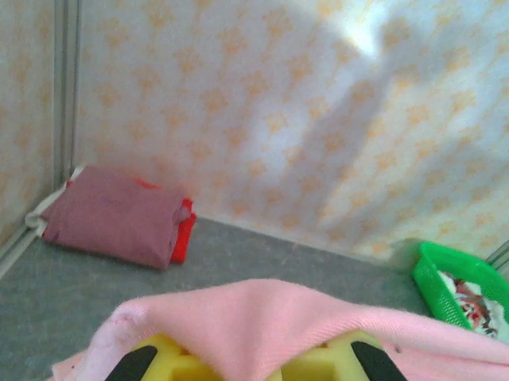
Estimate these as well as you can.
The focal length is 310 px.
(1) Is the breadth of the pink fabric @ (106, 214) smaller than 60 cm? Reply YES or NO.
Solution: YES
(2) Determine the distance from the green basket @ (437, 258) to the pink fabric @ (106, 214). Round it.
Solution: 88 cm
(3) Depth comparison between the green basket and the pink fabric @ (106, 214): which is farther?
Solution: The green basket
